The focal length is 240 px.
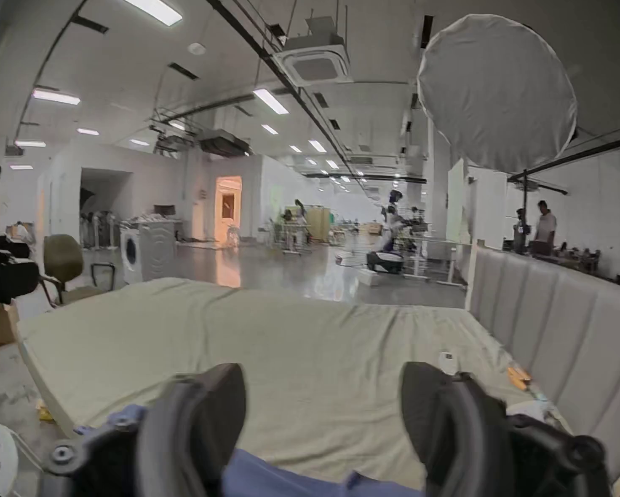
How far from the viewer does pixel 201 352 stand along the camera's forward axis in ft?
2.34

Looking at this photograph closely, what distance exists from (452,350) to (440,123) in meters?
1.16

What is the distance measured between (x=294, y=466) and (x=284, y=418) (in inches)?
5.41

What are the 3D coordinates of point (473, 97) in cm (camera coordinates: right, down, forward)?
(77.2, -75.2, 82.7)

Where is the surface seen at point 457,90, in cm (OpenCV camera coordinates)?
(70.9, -80.0, 86.6)

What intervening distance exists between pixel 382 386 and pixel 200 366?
543 mm

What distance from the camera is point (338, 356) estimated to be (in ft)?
2.39

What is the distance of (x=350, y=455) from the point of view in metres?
0.34

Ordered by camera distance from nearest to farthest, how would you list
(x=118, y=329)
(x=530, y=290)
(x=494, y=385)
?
(x=494, y=385)
(x=530, y=290)
(x=118, y=329)

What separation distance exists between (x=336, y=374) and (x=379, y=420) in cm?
21.5

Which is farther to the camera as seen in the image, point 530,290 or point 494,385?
point 530,290

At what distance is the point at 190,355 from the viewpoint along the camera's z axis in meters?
0.68

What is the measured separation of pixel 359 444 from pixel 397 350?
1.424 ft

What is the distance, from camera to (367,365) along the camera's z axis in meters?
0.66

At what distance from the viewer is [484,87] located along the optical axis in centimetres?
74.7

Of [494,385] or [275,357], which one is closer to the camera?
[494,385]

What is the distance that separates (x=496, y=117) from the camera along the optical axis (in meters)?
0.81

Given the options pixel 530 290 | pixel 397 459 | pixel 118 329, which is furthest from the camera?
pixel 118 329

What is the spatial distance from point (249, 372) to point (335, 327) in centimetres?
44.1

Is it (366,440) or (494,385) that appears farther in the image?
(494,385)

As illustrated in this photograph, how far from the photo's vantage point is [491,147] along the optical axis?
36.95 inches

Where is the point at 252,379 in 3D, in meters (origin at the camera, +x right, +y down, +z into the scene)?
(-0.166, 0.363, 0.591)

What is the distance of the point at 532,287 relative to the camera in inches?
22.31
